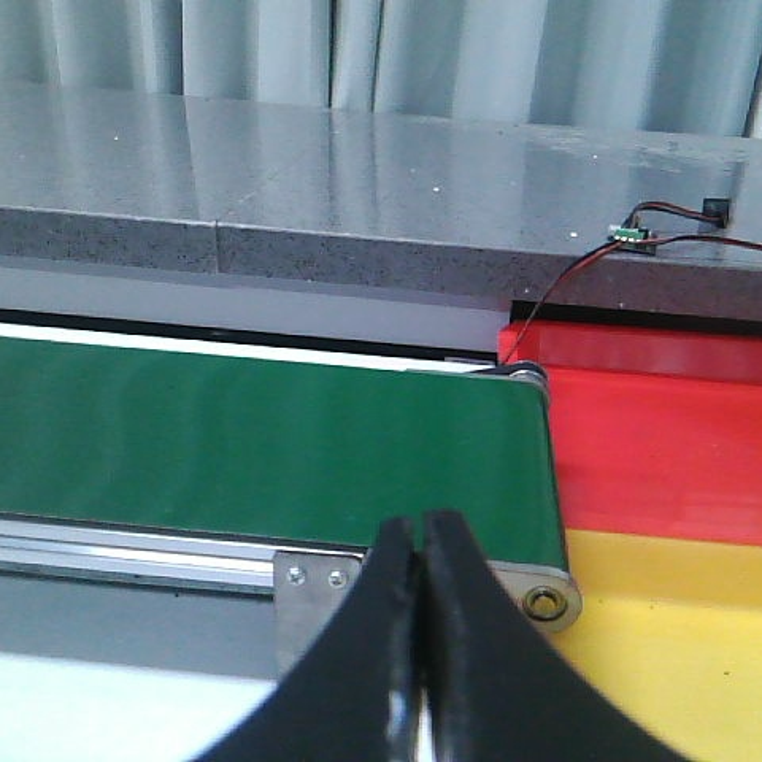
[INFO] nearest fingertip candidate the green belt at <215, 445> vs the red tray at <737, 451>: the green belt
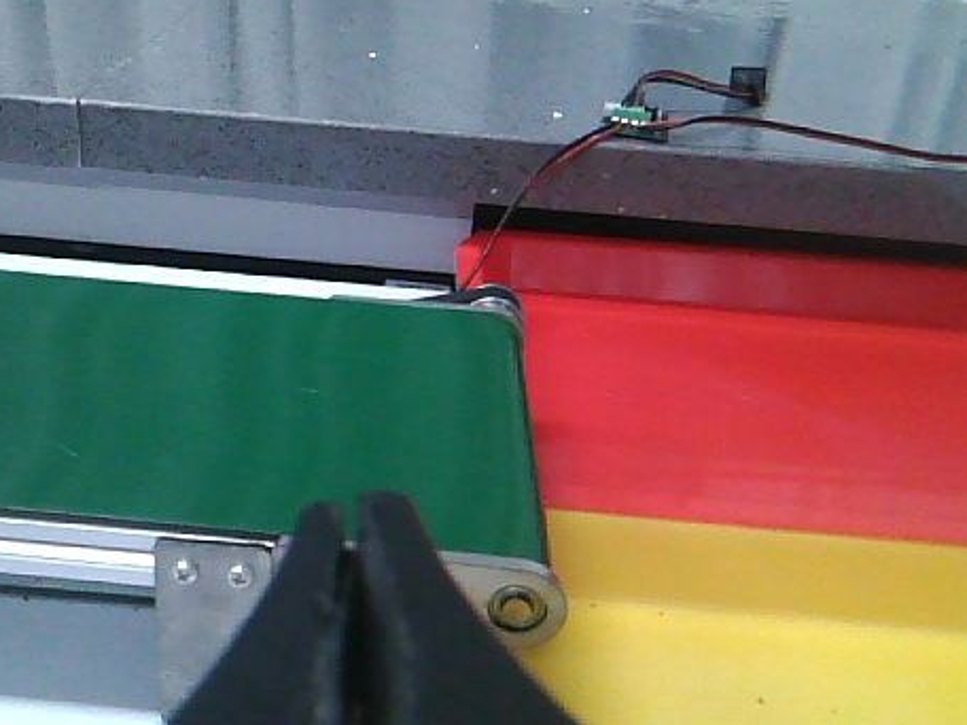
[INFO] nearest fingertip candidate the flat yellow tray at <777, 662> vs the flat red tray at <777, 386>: the flat yellow tray
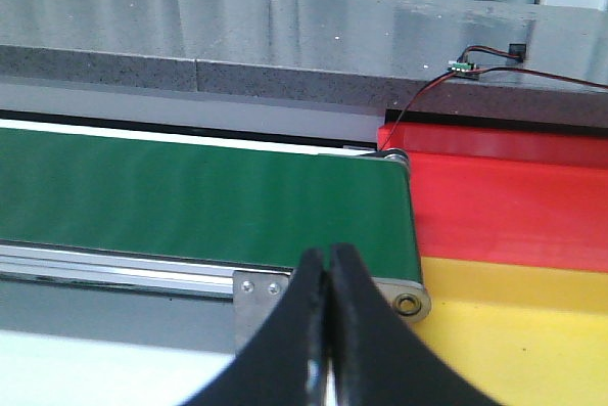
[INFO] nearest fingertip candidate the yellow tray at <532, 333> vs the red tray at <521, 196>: the yellow tray
